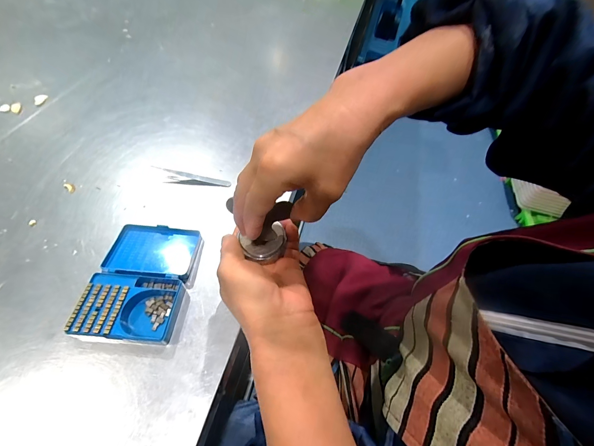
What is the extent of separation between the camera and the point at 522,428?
153mm

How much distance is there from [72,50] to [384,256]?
1.291m

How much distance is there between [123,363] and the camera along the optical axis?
29.4cm

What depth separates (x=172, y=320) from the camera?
1.051ft

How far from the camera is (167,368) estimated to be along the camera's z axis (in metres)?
0.294

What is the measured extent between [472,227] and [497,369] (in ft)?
4.774

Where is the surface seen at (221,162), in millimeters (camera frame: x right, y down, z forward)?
(-126, -101, 469)

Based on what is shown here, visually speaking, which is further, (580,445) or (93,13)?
(93,13)

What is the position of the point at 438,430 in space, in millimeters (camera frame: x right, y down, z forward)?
(95, 139, 188)

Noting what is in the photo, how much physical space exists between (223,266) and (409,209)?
4.394 feet

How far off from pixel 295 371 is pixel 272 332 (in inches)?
1.25

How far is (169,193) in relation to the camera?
43.4 cm

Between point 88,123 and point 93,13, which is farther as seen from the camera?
point 93,13

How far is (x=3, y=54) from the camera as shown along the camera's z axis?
62.3 centimetres

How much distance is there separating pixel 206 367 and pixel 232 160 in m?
0.312

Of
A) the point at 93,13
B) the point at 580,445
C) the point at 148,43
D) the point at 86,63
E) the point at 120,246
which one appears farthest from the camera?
the point at 93,13

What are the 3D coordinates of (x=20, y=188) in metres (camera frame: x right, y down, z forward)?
(-0.413, -0.051, 0.419)

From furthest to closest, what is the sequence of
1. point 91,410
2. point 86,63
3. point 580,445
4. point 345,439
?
point 86,63, point 91,410, point 345,439, point 580,445

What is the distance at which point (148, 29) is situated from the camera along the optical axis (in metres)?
0.733

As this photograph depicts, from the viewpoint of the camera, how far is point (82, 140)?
19.27 inches

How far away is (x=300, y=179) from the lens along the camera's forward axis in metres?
0.191

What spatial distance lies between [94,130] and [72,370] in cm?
40.8

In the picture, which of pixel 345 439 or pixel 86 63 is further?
pixel 86 63
